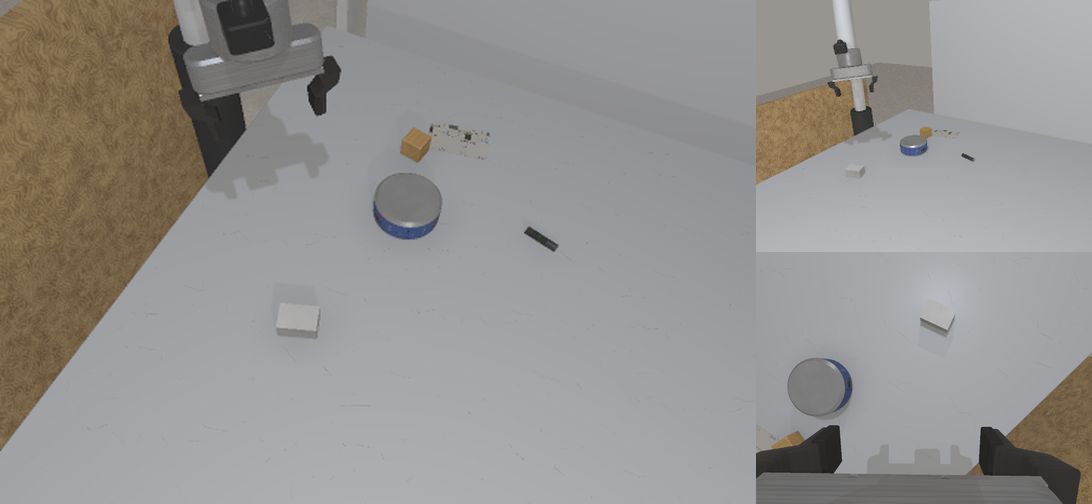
depth of the can at (819,386)
(in inches) Just the number.

11.4

What depth does the camera see the cube at (789,441) at? (in inches) Just the number.

12.0

What's the camera depth reading for the surface at (883,263)? (in inches) Just the number.

12.3

From this vantage point, how far off is the block at (937,315)? (in inches) Just the number.

11.4

What's the range from the camera to the surface at (800,375)? (in inches) Just the number.

11.5

